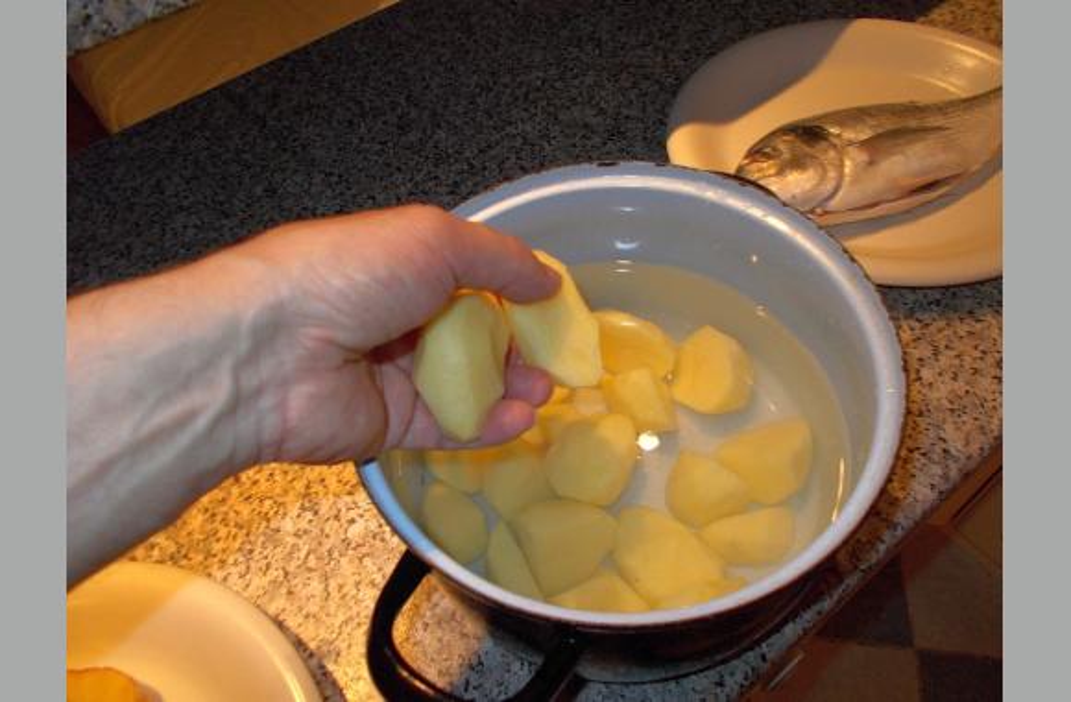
1. How far does the camera sit from the peeled potato chunk at pixel (x=462, y=363), in centimetres? Digits only.
58.5
2. How far does the camera sit from the pot rim, in centimetres? Digits only.
61.0
3. How far does the camera sit from the white oval plate at pixel (x=837, y=84), in centimetres? Digits only.
83.8
4. How far does the camera sit from the spot at (x=98, y=121), in centimetres? Digits only.
89.8
5. How far does the camera sit from the spot at (x=809, y=496), in centimetres? Digits only.
64.6
6. How far does the camera sit from the spot at (x=859, y=141), in centimetres? Digits only.
76.1
